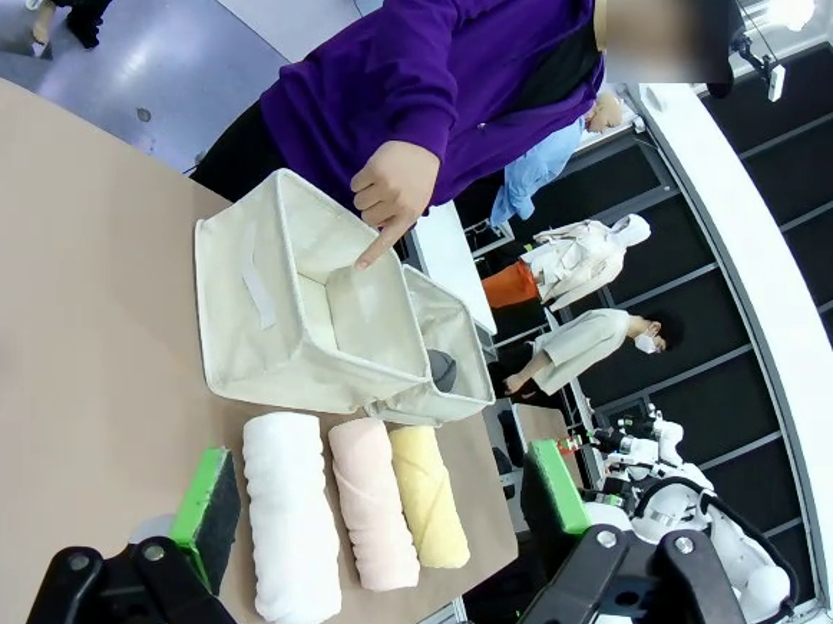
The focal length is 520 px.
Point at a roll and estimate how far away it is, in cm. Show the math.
Position in the image: (369, 492)
Endpoints: (342, 513), (399, 499)
Apparent size = sqrt((399 - 342)**2 + (513 - 499)**2) = 59 px
Actual size ~ 7.2 cm
Distance = focal length * actual size / apparent size = 520 * 7.2 / 59 = 63.5 cm
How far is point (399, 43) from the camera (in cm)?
57.6
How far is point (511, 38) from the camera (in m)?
0.689
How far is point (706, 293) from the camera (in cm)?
377.2
